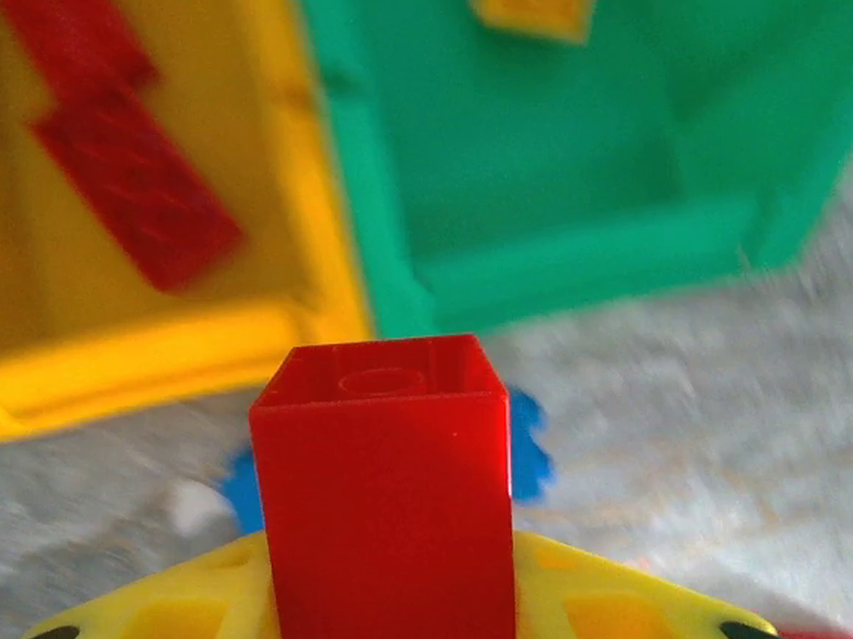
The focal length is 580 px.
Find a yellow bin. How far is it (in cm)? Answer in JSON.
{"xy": [37, 332], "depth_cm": 19.0}
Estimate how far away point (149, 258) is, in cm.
18.0
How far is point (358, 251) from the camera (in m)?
0.135
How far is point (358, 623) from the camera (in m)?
0.076
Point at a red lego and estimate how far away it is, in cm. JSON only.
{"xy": [380, 436], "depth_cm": 7.0}
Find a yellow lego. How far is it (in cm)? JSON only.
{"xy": [554, 14], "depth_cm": 17.1}
